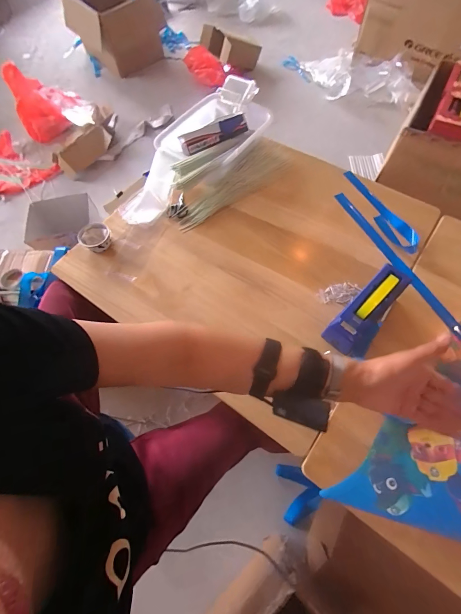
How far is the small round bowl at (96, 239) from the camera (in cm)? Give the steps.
Opposite edges: (77, 237), (111, 237)
True size ~ 9.4 cm
Apparent size = 111 - 77 = 34 px
Focal length ~ 300 px
Distance from the camera = focal length * true size / apparent size = 300 * 9.4 / 34 = 82.9 cm
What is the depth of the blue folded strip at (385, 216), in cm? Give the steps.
Opposite edges: (343, 175), (419, 244)
True size ~ 29.4 cm
Apparent size = sqrt((419 - 343)**2 + (244 - 175)**2) = 103 px
Distance from the camera = focal length * true size / apparent size = 300 * 29.4 / 103 = 85.6 cm
